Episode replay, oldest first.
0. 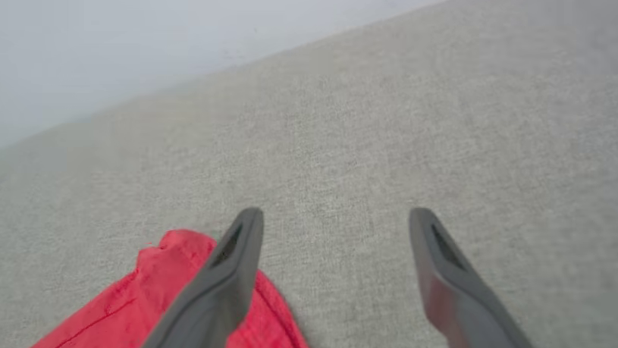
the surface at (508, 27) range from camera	265 millimeters
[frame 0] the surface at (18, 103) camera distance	607 millimeters
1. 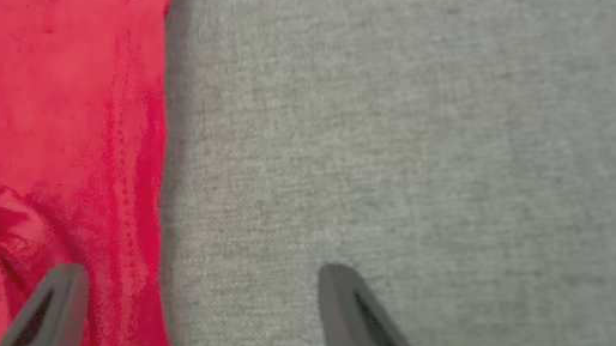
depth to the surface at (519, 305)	126 millimeters
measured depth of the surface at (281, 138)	141 millimeters
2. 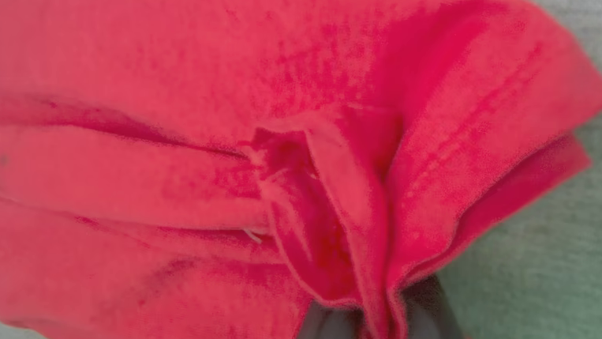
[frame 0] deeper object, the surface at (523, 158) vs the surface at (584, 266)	the surface at (523, 158)
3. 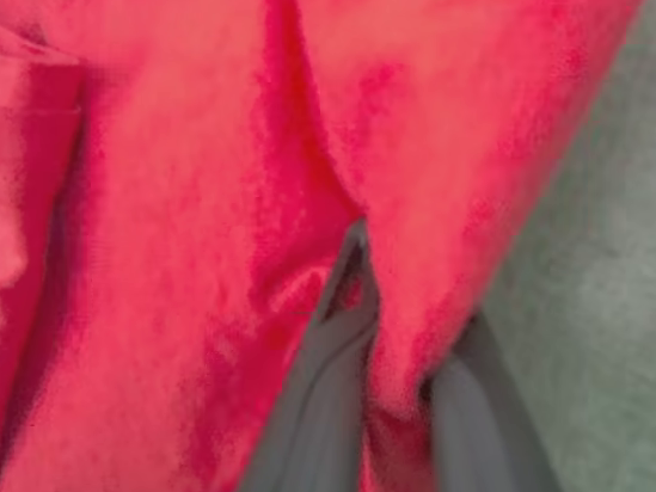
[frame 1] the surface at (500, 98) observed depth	145 millimeters
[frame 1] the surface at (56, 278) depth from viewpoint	91 millimeters
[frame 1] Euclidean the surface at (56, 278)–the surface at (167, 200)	46 millimeters
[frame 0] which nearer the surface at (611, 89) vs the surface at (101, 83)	the surface at (611, 89)
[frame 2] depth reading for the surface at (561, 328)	70 millimeters
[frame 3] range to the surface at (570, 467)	115 millimeters
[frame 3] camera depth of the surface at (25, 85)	140 millimeters
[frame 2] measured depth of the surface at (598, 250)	65 millimeters
